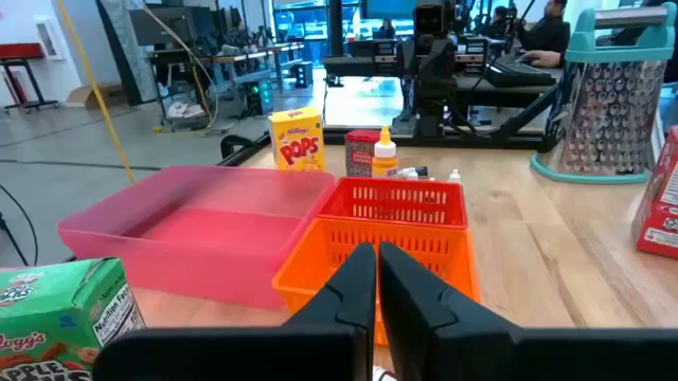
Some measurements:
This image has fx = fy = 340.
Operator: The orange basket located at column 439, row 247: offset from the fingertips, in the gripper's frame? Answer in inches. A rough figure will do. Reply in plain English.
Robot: Move 3 in right, 4 in down and 7 in forward.
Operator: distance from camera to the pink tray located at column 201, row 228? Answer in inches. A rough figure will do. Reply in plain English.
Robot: Looks like 18 in.
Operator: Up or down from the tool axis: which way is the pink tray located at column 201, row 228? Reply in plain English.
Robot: To aim directly at the pink tray located at column 201, row 228, the end effector must shift, in its own frame, down.
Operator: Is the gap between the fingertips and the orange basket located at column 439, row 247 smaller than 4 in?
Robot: nope
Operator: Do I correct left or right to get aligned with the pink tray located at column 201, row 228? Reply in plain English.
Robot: left
